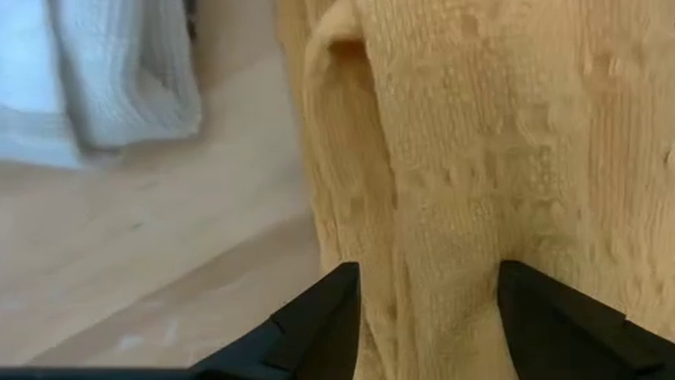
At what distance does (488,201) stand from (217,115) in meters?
0.082

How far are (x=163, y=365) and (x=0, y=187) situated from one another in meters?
0.068

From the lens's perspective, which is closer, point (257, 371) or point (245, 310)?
point (257, 371)

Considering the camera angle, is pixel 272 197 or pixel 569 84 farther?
pixel 272 197

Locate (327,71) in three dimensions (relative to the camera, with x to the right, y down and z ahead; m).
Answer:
(-0.002, -0.028, 0.108)

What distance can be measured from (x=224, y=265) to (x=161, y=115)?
46 mm

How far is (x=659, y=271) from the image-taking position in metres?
0.110

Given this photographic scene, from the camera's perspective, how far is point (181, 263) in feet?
0.436

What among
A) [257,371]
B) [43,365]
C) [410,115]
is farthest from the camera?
[43,365]

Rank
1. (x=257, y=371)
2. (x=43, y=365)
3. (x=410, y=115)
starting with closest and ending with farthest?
1. (x=257, y=371)
2. (x=410, y=115)
3. (x=43, y=365)

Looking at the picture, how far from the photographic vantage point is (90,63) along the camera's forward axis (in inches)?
3.99

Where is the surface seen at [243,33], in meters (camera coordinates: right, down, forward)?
(-0.027, -0.046, 0.135)

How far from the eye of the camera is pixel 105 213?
0.133 metres

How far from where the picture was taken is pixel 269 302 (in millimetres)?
132

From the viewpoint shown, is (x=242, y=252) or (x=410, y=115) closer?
(x=410, y=115)

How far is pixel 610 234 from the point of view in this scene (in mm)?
107

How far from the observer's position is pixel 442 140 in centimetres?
10.1

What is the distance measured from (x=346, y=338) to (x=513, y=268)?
0.131 ft

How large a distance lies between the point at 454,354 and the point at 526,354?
0.029 metres

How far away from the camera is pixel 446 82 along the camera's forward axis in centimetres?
9.8

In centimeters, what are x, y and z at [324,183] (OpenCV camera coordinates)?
(-0.3, -0.2, 11.8)

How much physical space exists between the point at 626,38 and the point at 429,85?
0.055 metres

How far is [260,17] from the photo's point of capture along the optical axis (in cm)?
13.6
